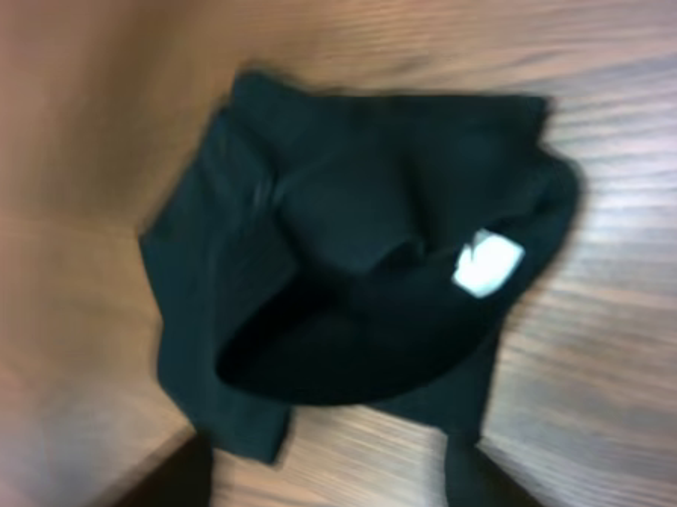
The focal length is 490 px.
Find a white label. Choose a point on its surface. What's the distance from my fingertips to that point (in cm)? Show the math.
Where the fingertips would meet: pixel (326, 450), depth ≈ 9.5 cm
White label: pixel (491, 256), depth ≈ 26.3 cm
Ahead = object depth - fingertip depth = 26.3 - 9.5 = 16.8 cm
Right of the fingertips ≈ 8.8 cm
Down from the fingertips ≈ -4.2 cm
Straight-line distance = √(ahead² + right² + down²) = √(16.8² + 8.8² + (-4.2)²) = 19.4 cm
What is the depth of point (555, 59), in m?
0.255
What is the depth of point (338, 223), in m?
0.218
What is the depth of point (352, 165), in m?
0.229
